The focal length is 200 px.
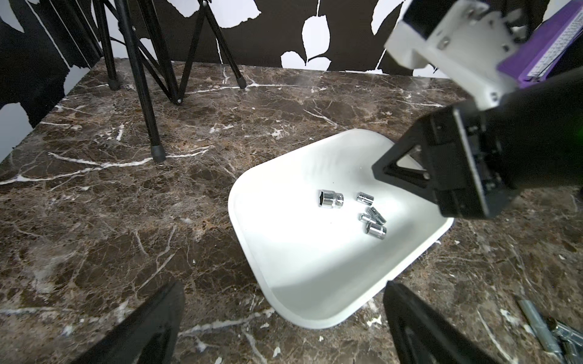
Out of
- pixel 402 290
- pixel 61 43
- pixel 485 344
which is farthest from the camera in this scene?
pixel 61 43

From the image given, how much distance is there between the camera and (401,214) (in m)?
0.286

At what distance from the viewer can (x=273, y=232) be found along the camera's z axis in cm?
25.8

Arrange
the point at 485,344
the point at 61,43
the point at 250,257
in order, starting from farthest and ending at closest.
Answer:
the point at 61,43 > the point at 485,344 > the point at 250,257

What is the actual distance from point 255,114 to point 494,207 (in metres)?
0.364

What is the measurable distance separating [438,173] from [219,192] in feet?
0.825

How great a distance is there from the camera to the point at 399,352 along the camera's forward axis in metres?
0.085

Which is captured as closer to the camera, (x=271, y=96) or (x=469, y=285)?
(x=469, y=285)

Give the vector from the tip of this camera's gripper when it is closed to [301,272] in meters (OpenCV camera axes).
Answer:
(0.017, 0.053, 0.139)

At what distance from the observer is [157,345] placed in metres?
0.080

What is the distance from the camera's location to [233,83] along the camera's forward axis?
46.5 centimetres

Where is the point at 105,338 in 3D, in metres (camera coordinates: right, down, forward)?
(-0.055, 0.047, 0.062)

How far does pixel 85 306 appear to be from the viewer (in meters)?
0.199

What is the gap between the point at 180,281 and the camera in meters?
0.220

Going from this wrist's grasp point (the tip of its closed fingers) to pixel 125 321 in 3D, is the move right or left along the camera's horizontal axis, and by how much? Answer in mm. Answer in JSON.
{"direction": "left", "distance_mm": 54}

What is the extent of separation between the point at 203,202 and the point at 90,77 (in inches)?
15.84

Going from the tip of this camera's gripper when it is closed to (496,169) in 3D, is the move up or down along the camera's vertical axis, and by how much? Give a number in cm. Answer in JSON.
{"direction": "up", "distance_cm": 5.4}

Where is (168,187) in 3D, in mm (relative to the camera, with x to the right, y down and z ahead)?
(-165, 14, 288)

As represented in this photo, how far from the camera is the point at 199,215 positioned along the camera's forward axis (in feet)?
0.875

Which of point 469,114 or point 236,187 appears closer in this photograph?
point 469,114

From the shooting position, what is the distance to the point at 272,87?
0.473 m

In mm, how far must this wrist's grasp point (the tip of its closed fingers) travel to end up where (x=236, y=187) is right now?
140

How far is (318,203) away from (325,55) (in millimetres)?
430

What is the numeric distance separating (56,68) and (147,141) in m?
0.296

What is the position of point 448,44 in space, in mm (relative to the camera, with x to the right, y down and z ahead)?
(105, -80, 132)

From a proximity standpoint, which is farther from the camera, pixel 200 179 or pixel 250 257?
pixel 200 179

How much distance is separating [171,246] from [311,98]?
1.237ft
